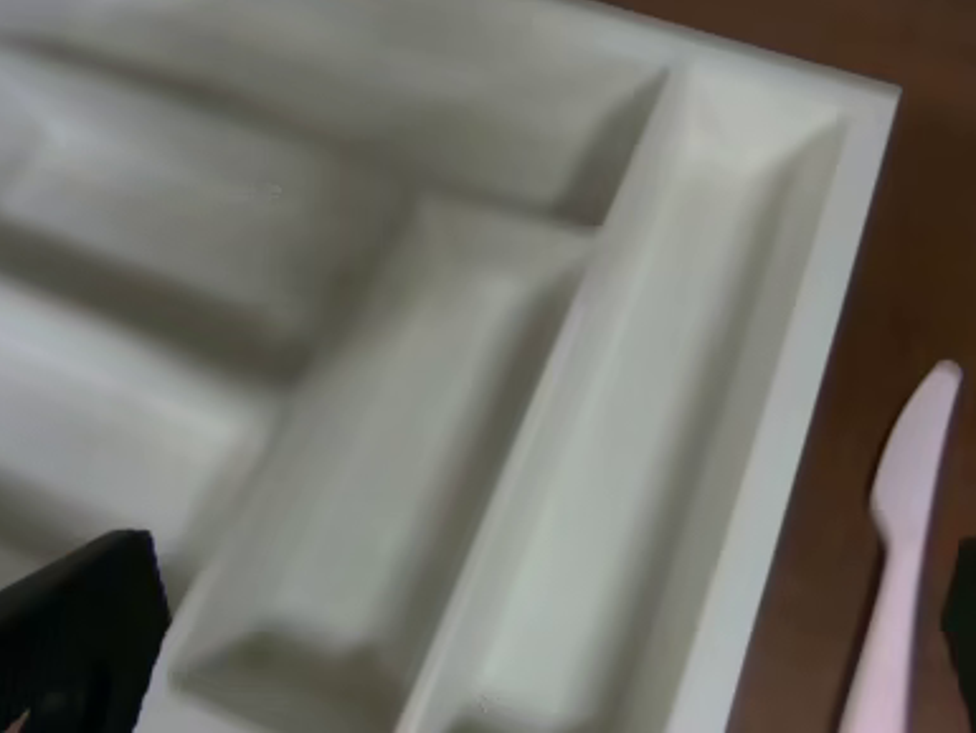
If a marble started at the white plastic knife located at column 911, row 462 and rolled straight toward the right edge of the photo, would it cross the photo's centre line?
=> no
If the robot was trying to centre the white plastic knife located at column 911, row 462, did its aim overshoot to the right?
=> no
